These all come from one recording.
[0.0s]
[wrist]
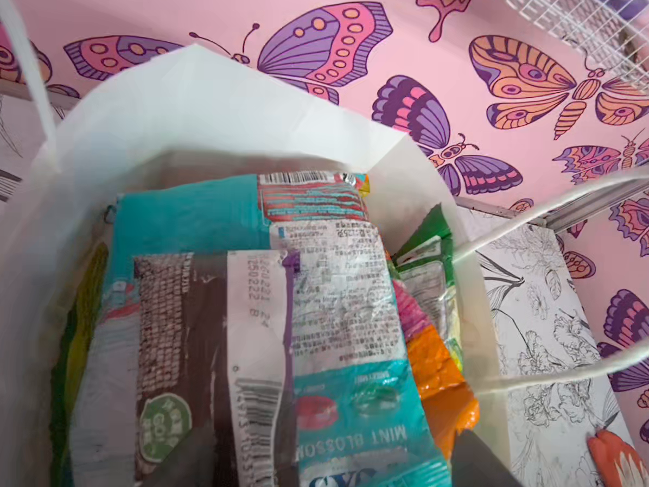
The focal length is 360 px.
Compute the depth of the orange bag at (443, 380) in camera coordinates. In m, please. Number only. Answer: 0.146
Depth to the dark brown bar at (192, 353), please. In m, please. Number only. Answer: 0.116
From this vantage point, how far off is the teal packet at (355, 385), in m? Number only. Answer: 0.135
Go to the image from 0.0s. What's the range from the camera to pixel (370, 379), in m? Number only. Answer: 0.137
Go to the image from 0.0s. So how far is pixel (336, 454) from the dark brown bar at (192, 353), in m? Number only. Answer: 0.058
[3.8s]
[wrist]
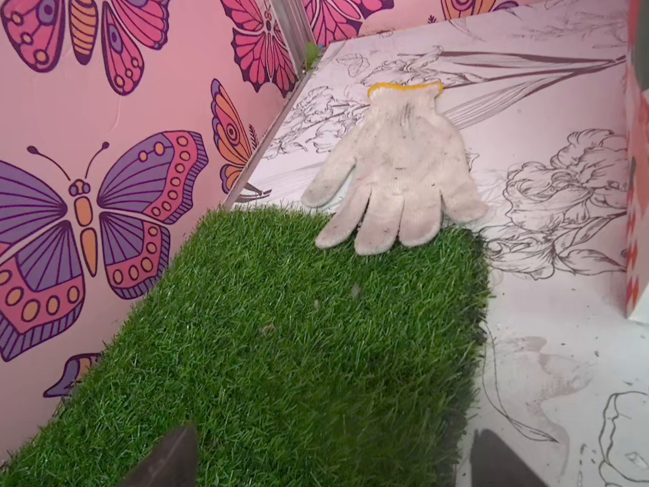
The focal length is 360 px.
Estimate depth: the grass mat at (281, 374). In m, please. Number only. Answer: 0.232
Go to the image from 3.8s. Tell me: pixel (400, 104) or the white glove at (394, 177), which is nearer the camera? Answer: white glove at (394, 177)
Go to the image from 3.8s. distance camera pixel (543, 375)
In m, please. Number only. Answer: 0.192
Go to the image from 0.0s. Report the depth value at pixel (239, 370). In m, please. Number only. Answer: 0.110
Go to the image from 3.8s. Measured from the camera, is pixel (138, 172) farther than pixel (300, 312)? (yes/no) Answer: yes
